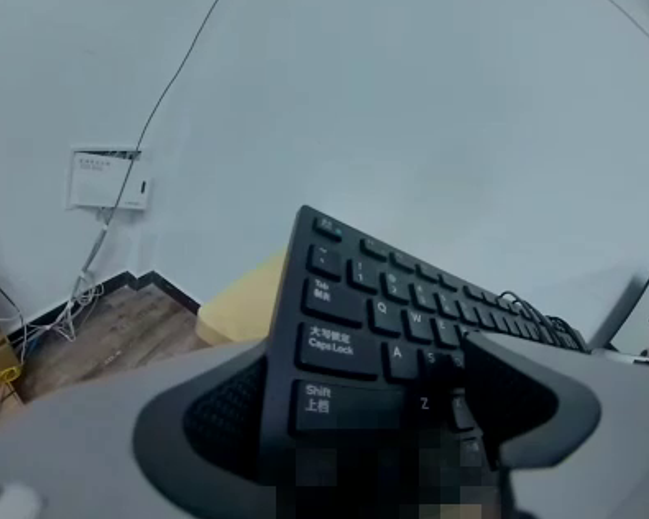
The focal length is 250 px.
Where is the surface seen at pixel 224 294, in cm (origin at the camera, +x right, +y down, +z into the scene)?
(-16.1, 5.9, 40.3)

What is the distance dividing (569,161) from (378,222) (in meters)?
0.725

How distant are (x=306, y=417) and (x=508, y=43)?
1.037 metres

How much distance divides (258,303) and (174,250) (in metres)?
0.862

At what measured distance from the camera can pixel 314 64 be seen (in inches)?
26.02

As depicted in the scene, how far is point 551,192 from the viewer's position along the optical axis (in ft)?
1.993

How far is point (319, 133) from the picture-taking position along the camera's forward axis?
0.740 m

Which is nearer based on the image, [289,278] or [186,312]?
[289,278]

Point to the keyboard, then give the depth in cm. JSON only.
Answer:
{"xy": [375, 324], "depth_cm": 11.2}

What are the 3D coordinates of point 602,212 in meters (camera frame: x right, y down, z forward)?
(1.017, -0.128, 0.561)

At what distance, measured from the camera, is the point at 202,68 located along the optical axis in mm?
737

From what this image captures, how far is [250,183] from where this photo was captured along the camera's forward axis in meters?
0.858

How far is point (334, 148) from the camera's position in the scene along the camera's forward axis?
0.746 metres

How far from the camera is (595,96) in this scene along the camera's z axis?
429mm

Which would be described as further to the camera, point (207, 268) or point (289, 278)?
point (207, 268)

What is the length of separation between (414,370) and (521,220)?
0.857 metres

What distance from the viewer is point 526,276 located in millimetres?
729

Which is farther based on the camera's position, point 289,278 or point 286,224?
point 286,224
